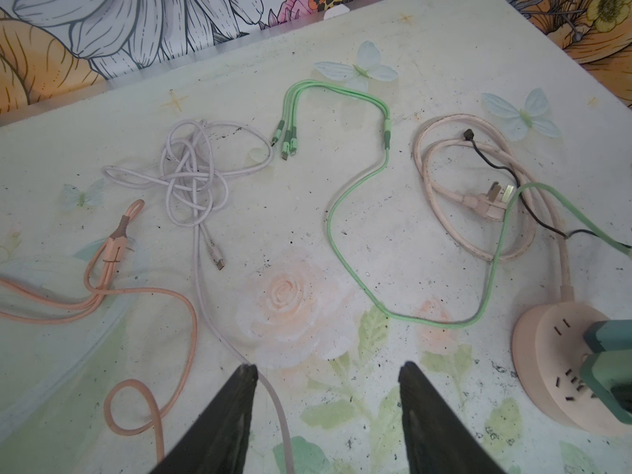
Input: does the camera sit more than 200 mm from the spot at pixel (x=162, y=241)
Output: yes
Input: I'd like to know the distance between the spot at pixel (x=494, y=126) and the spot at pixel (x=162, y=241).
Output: 419 mm
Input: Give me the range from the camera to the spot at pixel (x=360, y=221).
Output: 295 mm
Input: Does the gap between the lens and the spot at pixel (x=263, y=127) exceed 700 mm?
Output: no
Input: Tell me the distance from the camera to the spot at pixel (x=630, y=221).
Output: 308 mm
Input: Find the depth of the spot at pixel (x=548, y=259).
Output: 289 mm
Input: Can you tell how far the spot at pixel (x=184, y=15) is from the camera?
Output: 356 mm
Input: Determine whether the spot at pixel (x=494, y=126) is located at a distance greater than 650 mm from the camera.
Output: no
